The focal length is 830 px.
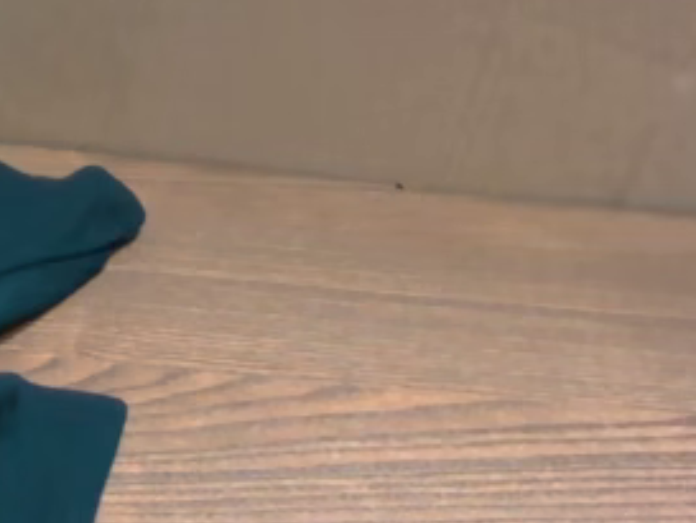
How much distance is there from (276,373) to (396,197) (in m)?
0.25

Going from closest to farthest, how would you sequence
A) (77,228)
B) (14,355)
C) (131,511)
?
(131,511) < (14,355) < (77,228)

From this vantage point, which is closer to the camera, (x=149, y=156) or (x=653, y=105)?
(x=149, y=156)

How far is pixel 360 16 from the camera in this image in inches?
22.36

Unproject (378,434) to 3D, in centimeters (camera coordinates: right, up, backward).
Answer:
(1.2, -7.9, -38.5)

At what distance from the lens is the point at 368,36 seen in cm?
57.7

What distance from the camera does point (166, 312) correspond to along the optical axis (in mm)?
434

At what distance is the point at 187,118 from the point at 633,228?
339 millimetres

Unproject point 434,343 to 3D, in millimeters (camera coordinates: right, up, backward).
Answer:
(45, -44, -464)

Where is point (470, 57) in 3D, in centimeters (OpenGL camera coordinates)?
(8.1, 14.1, -59.8)

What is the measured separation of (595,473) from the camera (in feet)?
1.29

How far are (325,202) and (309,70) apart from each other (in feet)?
0.30

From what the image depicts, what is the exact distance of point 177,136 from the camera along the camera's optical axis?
599 mm

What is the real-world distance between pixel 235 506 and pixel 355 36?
1.172 ft

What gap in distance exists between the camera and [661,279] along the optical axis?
1.937ft

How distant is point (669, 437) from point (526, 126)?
10.91 inches

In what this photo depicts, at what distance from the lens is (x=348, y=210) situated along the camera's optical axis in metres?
0.59

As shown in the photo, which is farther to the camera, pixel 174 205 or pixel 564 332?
pixel 174 205

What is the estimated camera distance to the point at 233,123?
0.60m

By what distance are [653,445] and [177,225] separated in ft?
0.96

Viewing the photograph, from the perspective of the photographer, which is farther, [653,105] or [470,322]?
[653,105]

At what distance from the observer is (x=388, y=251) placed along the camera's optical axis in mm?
551

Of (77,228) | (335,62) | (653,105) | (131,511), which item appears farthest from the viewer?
(653,105)
